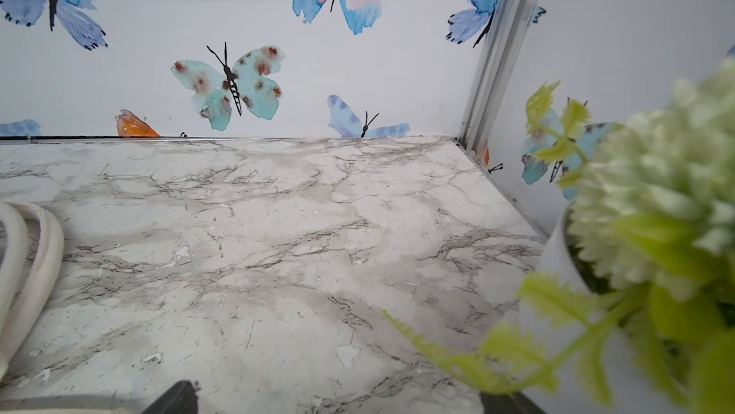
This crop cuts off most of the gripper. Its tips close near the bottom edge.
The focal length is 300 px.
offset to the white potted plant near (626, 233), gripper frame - right: 3.0 inches; up: 2.0 inches; forward: 0.3 inches
